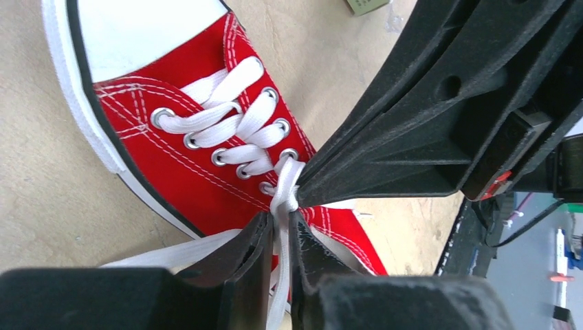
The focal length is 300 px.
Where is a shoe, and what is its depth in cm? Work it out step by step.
Location: (189, 126)
Edges: (94, 148), (256, 53)
Size in the image = √((256 - 94)² + (148 - 53)²) = 188 px
Actual size ≈ 8.2 cm
Distance = focal length × actual size / size in the image = 300 × 8.2 / 188 = 13.1 cm
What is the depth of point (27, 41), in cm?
12.4
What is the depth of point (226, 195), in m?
0.150
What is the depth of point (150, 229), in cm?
15.4
